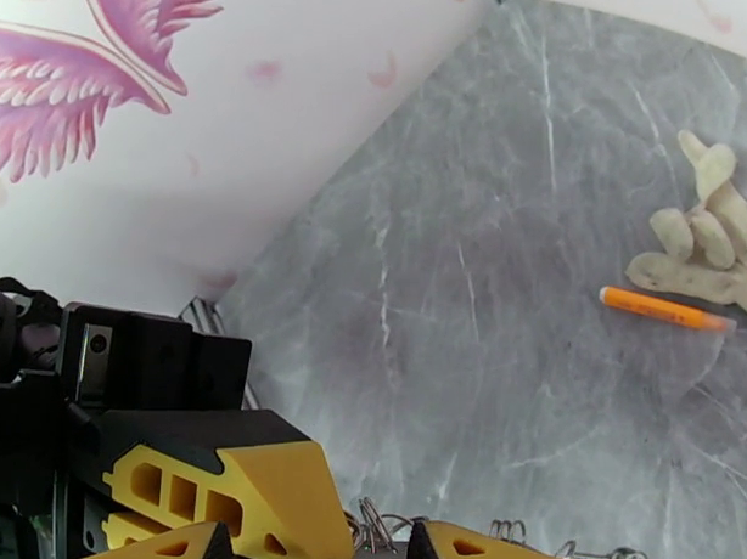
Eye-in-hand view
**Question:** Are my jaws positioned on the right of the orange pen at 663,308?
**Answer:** nope

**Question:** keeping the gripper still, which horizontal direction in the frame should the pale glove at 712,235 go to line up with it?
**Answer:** left

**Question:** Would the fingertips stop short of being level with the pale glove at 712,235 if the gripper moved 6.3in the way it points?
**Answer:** yep

